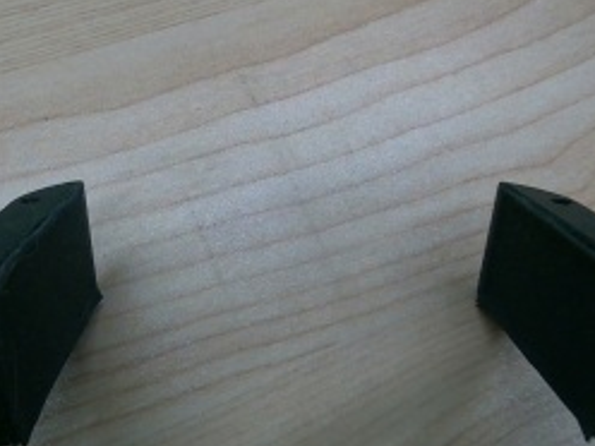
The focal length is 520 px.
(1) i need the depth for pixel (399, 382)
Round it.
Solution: 4in, roughly.
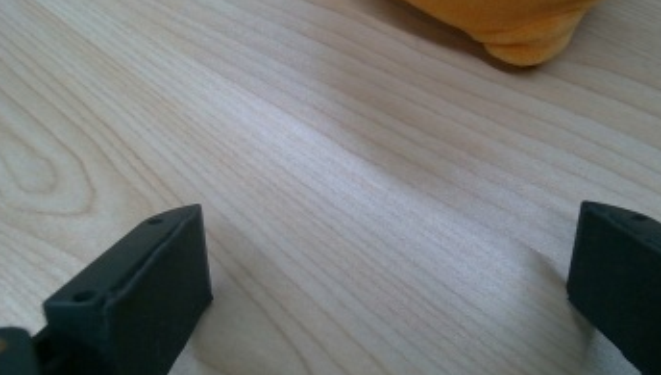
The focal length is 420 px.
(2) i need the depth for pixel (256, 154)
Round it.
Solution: 5in, roughly.
